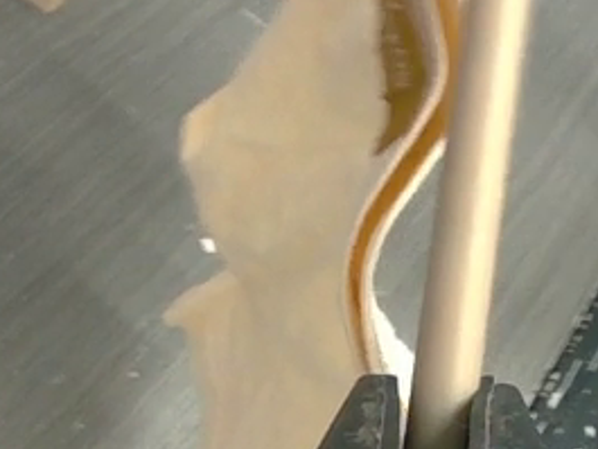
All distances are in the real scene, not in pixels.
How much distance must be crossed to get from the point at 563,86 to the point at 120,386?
38.3 centimetres

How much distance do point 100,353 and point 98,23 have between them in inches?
7.36

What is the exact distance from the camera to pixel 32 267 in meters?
0.475

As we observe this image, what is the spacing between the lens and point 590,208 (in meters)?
0.633

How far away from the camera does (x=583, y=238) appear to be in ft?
2.026

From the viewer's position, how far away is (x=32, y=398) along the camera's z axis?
0.446 metres

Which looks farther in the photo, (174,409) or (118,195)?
(118,195)

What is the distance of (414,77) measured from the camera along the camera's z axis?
0.172m

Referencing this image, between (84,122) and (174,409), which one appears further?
(84,122)

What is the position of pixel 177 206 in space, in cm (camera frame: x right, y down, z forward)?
(-6.0, -0.9, 51.7)

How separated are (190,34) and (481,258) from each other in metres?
0.455

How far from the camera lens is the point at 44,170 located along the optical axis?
0.499 metres

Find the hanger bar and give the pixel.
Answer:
(490,80)

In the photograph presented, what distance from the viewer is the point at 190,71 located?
0.559 meters

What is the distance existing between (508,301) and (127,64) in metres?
0.253

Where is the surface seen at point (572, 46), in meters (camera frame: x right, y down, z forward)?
(0.200, -0.130, 0.701)

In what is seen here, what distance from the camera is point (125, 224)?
50.2 cm
